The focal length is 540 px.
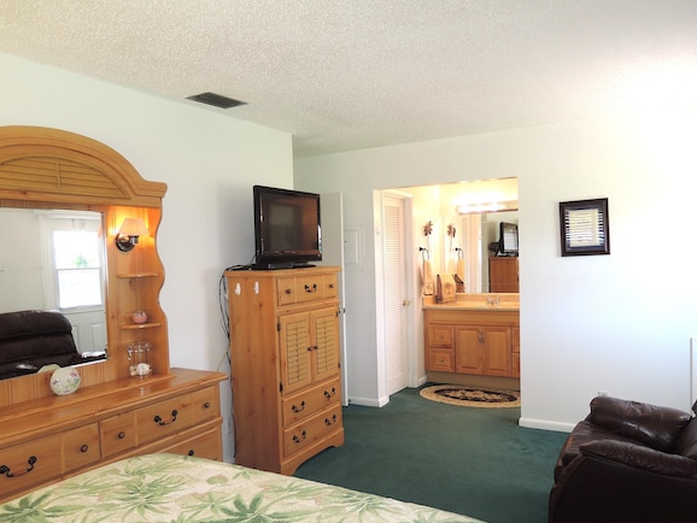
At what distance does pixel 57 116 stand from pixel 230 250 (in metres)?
1.43

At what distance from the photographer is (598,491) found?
2362 millimetres

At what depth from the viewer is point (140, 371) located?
3.05m

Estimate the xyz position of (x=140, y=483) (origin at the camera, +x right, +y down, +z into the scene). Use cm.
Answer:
(-67, 72, 174)

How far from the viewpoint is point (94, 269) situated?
9.69 ft

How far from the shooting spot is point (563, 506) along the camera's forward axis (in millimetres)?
2449

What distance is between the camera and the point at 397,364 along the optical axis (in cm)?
575

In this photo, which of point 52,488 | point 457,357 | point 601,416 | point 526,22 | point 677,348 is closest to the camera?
point 52,488

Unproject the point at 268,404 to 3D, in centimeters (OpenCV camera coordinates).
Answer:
(-53, 94, 353)

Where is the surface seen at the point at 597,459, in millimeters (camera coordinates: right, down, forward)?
(1115, 889, 2377)

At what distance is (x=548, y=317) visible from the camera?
170 inches

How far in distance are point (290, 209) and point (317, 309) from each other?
758 mm

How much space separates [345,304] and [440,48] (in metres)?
3.09

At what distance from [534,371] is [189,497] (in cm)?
343

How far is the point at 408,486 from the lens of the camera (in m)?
3.35

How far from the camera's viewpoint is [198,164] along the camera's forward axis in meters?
3.64

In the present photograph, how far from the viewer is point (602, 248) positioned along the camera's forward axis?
4.07 metres

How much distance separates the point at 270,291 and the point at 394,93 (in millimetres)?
1472

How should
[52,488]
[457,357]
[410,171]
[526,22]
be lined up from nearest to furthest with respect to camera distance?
[52,488]
[526,22]
[410,171]
[457,357]

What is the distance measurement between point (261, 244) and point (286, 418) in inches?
46.3

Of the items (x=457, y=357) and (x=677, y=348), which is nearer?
(x=677, y=348)

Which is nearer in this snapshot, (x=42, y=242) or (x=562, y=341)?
(x=42, y=242)

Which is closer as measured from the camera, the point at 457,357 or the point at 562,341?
the point at 562,341
